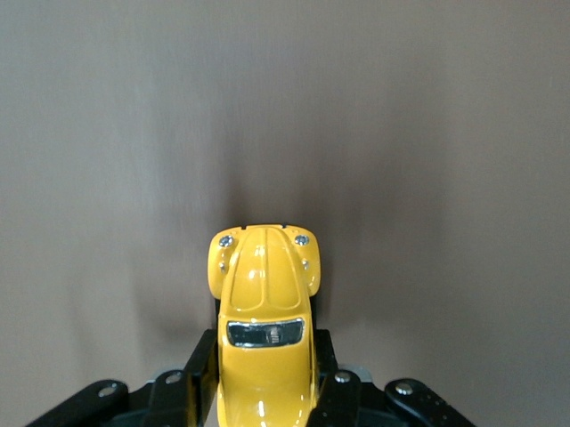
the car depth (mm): 134
